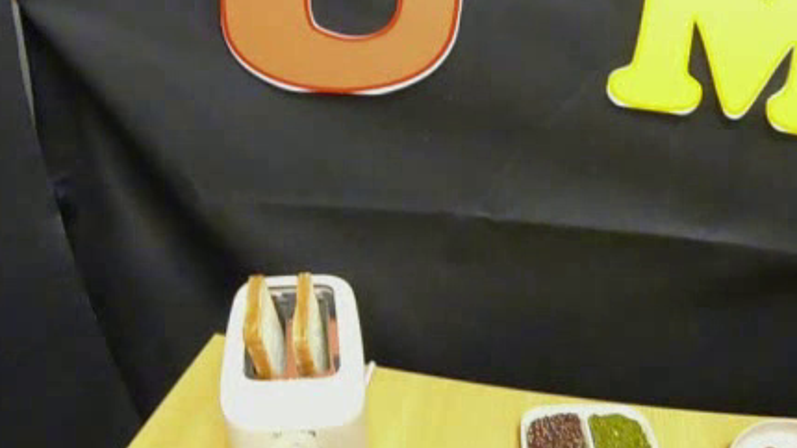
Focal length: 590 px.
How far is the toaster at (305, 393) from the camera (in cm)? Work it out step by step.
Real size ~ 10.7 cm
Endpoints: (221, 393), (364, 393)
Apparent size = 364 - 221 = 143 px
Distance from the camera = focal length * real size / apparent size = 590 * 10.7 / 143 = 44.1 cm
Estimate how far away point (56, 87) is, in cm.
63.8
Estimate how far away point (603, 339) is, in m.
0.735
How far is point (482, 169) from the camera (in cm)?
65.2
